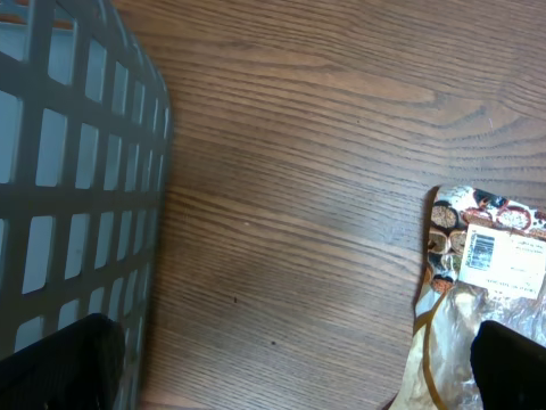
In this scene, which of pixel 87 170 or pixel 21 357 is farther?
pixel 87 170

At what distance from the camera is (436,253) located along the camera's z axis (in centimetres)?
26.4

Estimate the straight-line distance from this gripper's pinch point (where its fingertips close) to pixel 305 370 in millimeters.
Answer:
218

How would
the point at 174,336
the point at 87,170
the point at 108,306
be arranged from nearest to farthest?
the point at 87,170 → the point at 108,306 → the point at 174,336

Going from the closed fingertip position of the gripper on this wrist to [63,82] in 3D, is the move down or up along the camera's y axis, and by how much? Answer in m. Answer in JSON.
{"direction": "up", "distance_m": 0.080}

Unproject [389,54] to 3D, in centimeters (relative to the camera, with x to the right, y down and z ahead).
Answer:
(9.2, -11.8, 28.5)

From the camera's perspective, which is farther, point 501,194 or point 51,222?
point 501,194

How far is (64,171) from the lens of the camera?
149 mm

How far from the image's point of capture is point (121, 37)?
0.186 metres

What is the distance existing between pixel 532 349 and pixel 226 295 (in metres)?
0.246

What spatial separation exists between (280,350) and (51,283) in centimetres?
19.1

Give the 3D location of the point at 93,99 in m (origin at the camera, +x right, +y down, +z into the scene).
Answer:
(-0.078, -0.046, 0.165)

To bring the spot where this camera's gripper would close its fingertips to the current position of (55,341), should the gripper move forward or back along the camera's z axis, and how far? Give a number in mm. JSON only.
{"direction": "back", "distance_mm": 17}

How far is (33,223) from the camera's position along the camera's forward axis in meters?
0.133

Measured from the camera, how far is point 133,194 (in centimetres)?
22.5

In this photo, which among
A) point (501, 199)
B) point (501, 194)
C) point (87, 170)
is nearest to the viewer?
point (87, 170)

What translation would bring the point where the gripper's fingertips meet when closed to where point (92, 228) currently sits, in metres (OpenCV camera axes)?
(-0.089, -0.023, 0.082)

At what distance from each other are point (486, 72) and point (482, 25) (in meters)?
0.037

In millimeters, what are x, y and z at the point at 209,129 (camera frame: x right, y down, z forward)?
(-50, -61, 301)

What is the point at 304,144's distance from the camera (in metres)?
0.291

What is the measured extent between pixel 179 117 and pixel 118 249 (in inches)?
5.23

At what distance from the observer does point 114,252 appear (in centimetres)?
20.6

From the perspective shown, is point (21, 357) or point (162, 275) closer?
point (21, 357)

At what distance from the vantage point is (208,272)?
30.0cm

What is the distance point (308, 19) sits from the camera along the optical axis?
29.2 centimetres

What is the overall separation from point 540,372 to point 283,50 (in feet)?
0.912

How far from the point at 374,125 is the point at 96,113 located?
0.649 feet
